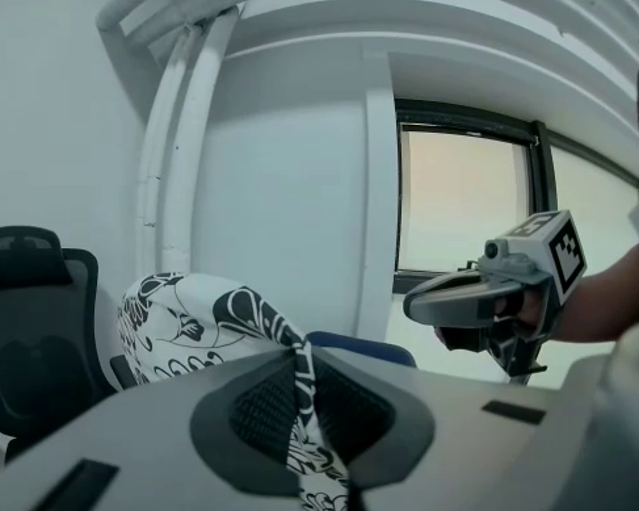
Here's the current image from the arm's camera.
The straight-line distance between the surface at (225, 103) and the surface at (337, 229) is 736 millimeters.
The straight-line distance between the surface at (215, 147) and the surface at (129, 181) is 474 millimeters.
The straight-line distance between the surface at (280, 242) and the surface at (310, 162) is 295 millimeters.
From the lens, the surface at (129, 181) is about 653 millimeters away.
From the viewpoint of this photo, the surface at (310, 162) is 633 millimeters away.
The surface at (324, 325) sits 667 millimeters from the camera.
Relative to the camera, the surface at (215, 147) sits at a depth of 685 millimeters.
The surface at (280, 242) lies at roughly 670 millimeters from the camera.
